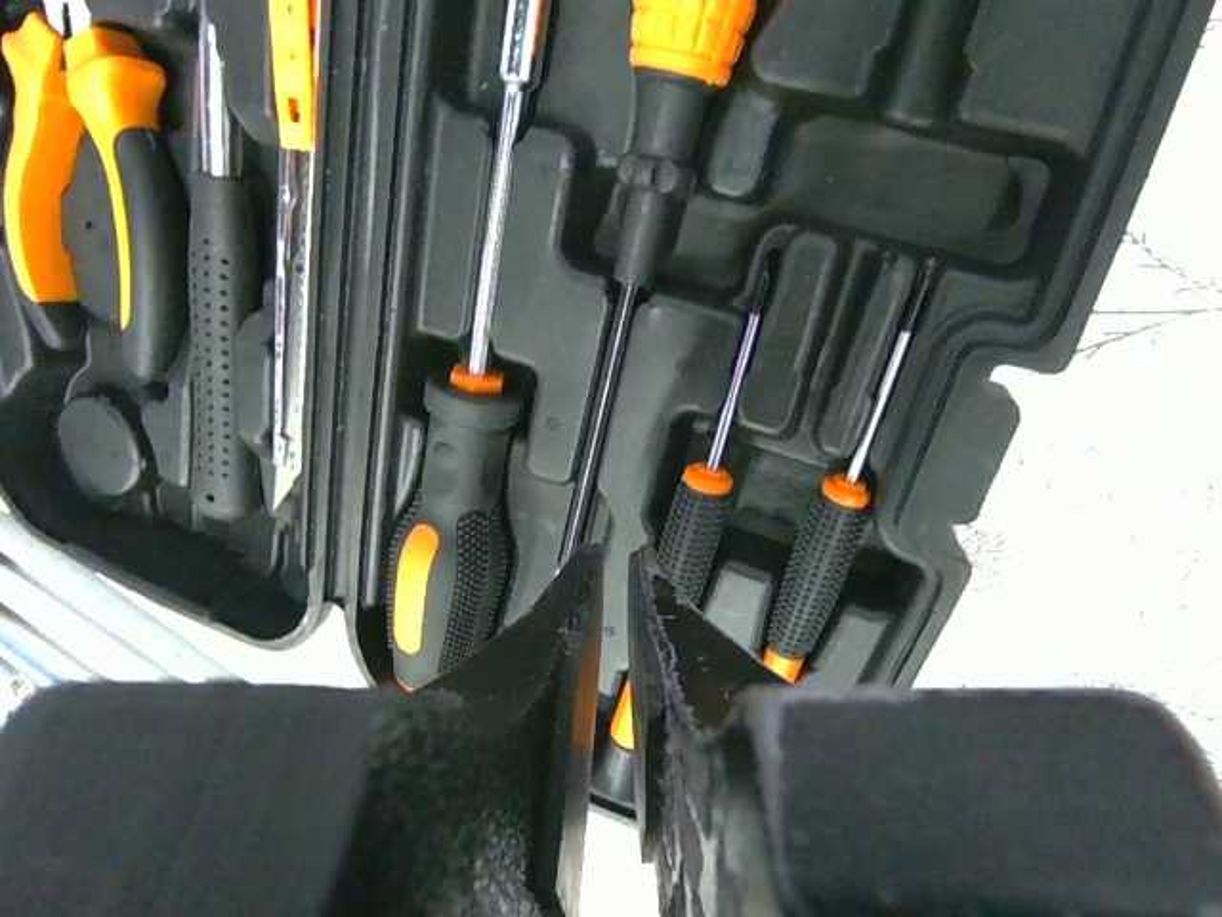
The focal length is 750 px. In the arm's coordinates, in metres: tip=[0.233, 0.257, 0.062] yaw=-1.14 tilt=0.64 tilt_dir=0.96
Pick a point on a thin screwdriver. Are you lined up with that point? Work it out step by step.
Thin screwdriver: pixel (833, 526)
Where the gripper would land, going straight down: (663, 503)
Gap right in the image ≈ 0.039 m
Gap up in the image ≈ 0.002 m
Image right, in the arm's axes = (cos(yaw), sin(yaw)) = (cos(-1.14), sin(-1.14)) = (0.418, -0.909)
Image up, in the arm's axes = (-sin(yaw), cos(yaw)) = (0.909, 0.418)
Move = gap right × image right + gap up × image up = 0.039 × (0.418, -0.909) + 0.002 × (0.909, 0.418) = (0.018, -0.035) m
Target = tip + move = (0.233, 0.257) + (0.018, -0.035) = (0.251, 0.222) m
Length of the move = √(0.018² + (-0.035)²) = 0.039 m
Lined up (within 0.02 m)? 0.039 ≥ 0.02, so no
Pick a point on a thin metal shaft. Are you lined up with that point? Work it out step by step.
Thin metal shaft: pixel (617, 344)
Where the gripper would land, going straight down: (663, 503)
Gap right in the image ≈ -0.011 m
Gap up in the image ≈ 0.038 m
Image right, in the arm's axes = (cos(yaw), sin(yaw)) = (cos(-1.14), sin(-1.14)) = (0.418, -0.909)
Image up, in the arm's axes = (-sin(yaw), cos(yaw)) = (0.909, 0.418)
Move = gap right × image right + gap up × image up = -0.011 × (0.418, -0.909) + 0.038 × (0.909, 0.418) = (0.030, 0.026) m
Target = tip + move = (0.233, 0.257) + (0.030, 0.026) = (0.263, 0.283) m
Length of the move = √(0.030² + 0.026²) = 0.040 m
Lined up (within 0.02 m)? 0.040 ≥ 0.02, so no
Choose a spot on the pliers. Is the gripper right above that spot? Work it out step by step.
Pliers: pixel (83, 75)
Where the gripper would land, going straight down: (663, 503)
Gap right in the image ≈ -0.159 m
Gap up in the image ≈ 0.100 m
Image right, in the arm's axes = (cos(yaw), sin(yaw)) = (cos(-1.14), sin(-1.14)) = (0.418, -0.909)
Image up, in the arm's axes = (-sin(yaw), cos(yaw)) = (0.909, 0.418)
Move = gap right × image right + gap up × image up = -0.159 × (0.418, -0.909) + 0.100 × (0.909, 0.418) = (0.024, 0.186) m
Target = tip + move = (0.233, 0.257) + (0.024, 0.186) = (0.257, 0.443) m
Length of the move = √(0.024² + 0.186²) = 0.188 m
Lined up (within 0.02 m)? 0.188 ≥ 0.02, so no
